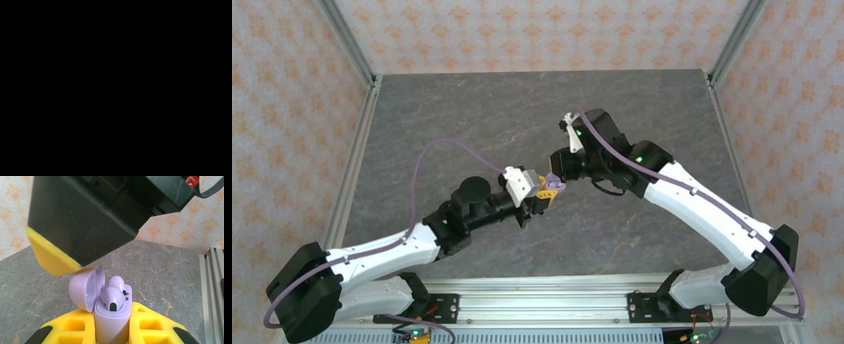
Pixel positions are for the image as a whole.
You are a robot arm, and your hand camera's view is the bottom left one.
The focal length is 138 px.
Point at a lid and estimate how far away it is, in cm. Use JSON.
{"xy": [85, 287], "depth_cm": 6.9}
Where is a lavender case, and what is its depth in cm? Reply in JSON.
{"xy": [110, 331], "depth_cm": 6.8}
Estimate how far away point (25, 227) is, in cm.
60.6
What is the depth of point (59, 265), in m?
0.081
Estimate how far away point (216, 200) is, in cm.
49.8
